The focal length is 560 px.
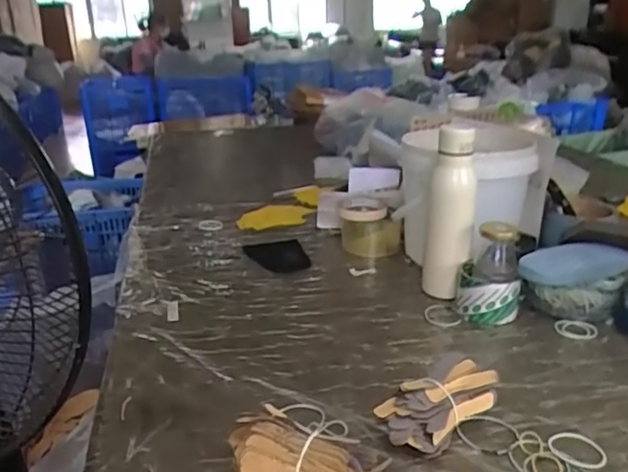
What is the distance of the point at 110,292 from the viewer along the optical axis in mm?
1230

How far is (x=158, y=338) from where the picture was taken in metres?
0.696

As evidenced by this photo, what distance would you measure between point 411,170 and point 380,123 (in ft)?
2.093

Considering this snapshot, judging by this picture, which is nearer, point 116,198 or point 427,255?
point 427,255

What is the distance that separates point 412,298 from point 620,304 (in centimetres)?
26.8

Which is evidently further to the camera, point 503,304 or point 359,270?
point 359,270

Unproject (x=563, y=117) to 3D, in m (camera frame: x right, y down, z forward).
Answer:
(0.976, -0.462, 2.168)

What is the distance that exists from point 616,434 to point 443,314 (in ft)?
0.860

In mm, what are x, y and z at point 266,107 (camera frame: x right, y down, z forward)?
(-194, -520, 2255)

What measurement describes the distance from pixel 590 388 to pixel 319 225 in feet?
1.884

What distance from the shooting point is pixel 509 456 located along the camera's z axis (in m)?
0.507

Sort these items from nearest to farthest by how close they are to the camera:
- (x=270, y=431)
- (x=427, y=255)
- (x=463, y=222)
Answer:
1. (x=270, y=431)
2. (x=463, y=222)
3. (x=427, y=255)

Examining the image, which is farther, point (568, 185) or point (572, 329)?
point (568, 185)

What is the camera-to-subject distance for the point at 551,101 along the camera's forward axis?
2215 mm

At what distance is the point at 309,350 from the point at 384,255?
13.68 inches

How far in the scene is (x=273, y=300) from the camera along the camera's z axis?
0.799m

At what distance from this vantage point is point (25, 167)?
0.389 meters

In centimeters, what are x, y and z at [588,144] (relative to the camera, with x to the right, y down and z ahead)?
(108.4, -36.0, 219.1)

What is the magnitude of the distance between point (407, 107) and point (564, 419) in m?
1.139

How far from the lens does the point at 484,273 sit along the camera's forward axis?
77.8 cm

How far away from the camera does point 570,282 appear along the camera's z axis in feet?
2.339

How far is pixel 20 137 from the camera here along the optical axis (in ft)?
1.220

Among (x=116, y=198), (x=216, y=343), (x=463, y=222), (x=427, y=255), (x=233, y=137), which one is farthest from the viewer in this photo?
(x=116, y=198)
